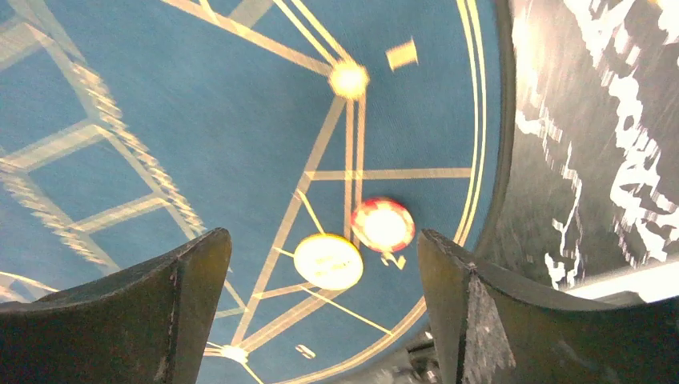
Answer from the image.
Prompt: Work out how far point (535, 317) is from the camera's viewpoint.
Response: Roughly 62 millimetres

Prompt: From the camera's point of view, how much farther is point (548, 101) than point (126, 330)?
Response: Roughly 127 millimetres

Prompt: Depth of point (85, 133) from the viewer?
Response: Roughly 233 millimetres

Prompt: From where this photo was taken, how far away is point (70, 278)?
Response: Roughly 309 millimetres

Prompt: Work out how far point (131, 346) is from point (535, 317).
Response: Roughly 86 millimetres

